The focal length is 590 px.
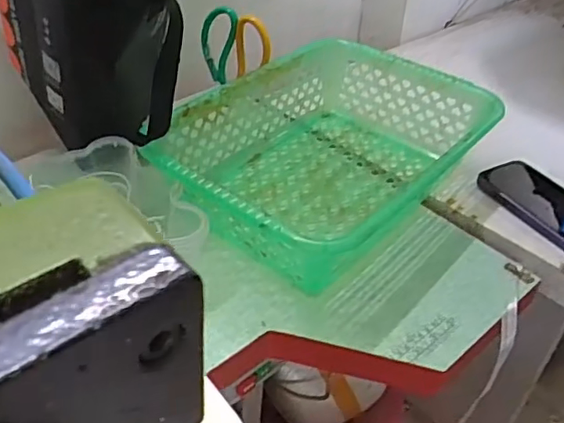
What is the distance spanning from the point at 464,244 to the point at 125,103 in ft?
1.260

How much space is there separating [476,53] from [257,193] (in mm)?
559

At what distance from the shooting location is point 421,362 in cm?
51.7

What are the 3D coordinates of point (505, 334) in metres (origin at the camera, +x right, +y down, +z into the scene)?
(0.209, 0.115, 0.559)

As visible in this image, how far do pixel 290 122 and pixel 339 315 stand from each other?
12.55 inches

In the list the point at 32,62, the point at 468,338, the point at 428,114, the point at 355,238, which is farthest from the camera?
the point at 428,114

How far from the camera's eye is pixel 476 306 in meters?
0.574

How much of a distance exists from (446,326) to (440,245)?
4.27 inches

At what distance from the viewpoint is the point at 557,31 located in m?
1.155

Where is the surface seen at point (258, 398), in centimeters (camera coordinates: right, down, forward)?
(-4.0, 31.1, 98.1)

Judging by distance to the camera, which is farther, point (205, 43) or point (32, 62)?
point (205, 43)

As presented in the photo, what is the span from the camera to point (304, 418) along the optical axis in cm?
106.5

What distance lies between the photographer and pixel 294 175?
0.708m

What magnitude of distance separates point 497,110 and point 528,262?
0.173 meters

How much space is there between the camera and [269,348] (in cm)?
54.4

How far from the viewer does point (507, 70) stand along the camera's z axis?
96.5 centimetres

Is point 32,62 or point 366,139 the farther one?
point 366,139

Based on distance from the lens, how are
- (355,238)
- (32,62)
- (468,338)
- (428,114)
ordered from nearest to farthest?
(355,238) < (468,338) < (32,62) < (428,114)

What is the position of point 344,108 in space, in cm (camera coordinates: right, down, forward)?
(8.7, -14.4, 82.8)

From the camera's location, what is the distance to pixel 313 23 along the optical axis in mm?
1148

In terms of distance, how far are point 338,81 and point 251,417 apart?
1.851 ft

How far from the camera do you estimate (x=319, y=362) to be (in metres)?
0.536

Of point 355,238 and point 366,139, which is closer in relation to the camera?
point 355,238
